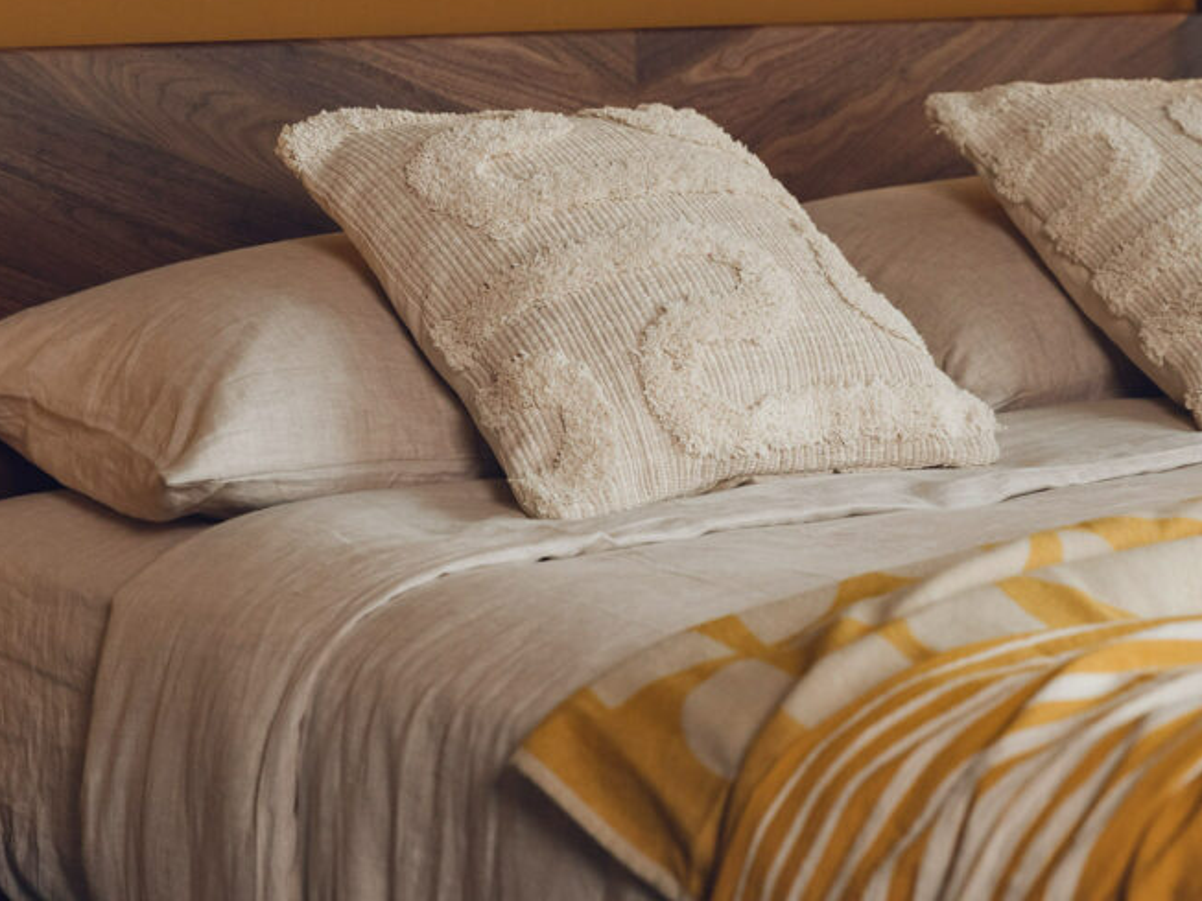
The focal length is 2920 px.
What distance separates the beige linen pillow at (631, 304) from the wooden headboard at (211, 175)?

I get 0.61 m.

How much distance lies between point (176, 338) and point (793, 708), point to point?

approx 0.85 m

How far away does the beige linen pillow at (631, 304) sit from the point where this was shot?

Looks like 2.44 m.

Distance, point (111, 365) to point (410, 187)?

~0.30 m

